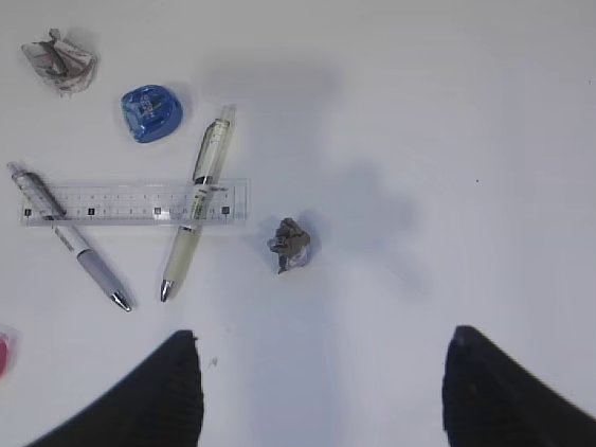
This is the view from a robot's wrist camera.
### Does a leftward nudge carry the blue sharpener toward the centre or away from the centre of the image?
away from the centre

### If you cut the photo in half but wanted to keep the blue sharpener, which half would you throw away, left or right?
right

